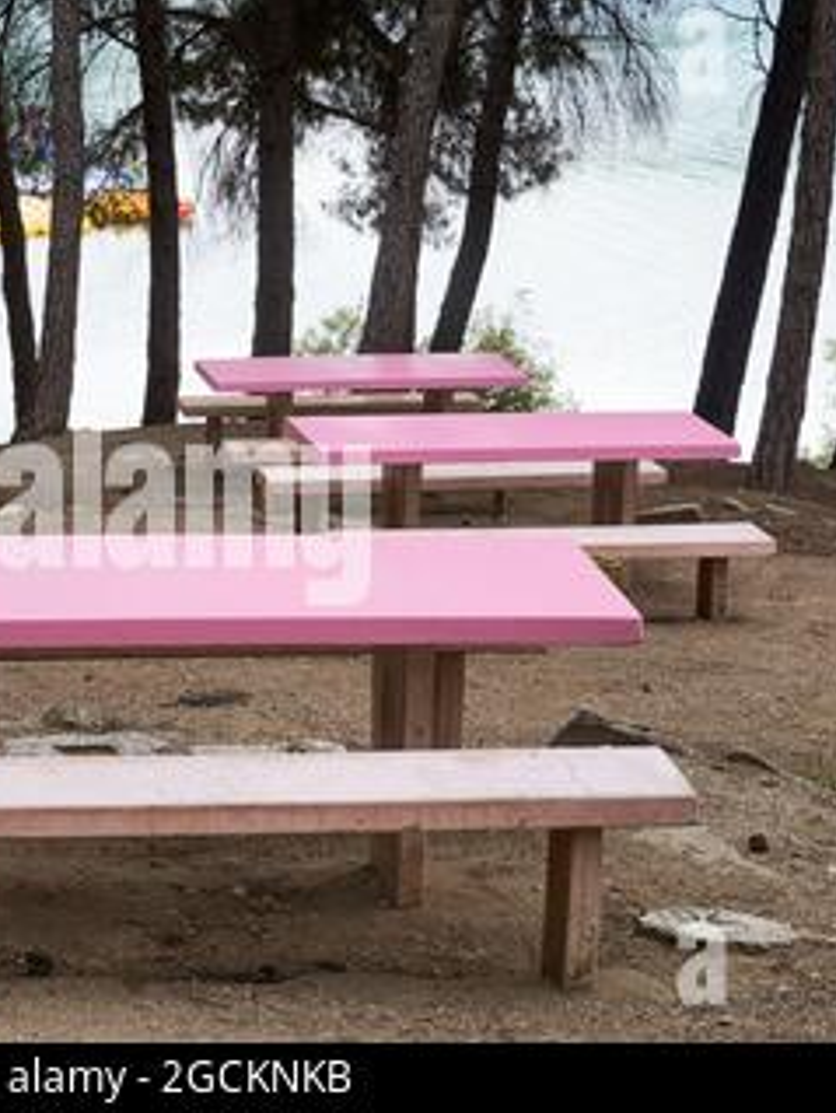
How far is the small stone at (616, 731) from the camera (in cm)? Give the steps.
Endpoints: (549, 740), (685, 750)
True size ≈ 34.8 cm
Size in pixels = √((685 - 549)² + (750 - 740)²) = 136 px
Focal length ≈ 2670 px
Depth = focal length · true size / size in pixels = 2670 · 34.8 / 136 = 683.2 cm
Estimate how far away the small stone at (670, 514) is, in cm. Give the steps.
Endpoints: (636, 517), (705, 515)
True size ≈ 29.2 cm
Size in pixels = √((705 - 636)² + (517 - 515)²) = 69 px
Depth = focal length · true size / size in pixels = 2670 · 29.2 / 69 = 1129.9 cm
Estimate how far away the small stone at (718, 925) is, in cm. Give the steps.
Endpoints: (640, 928), (794, 928)
True size ≈ 31.7 cm
Size in pixels = 794 - 640 = 154 px
Depth = focal length · true size / size in pixels = 2670 · 31.7 / 154 = 549.6 cm
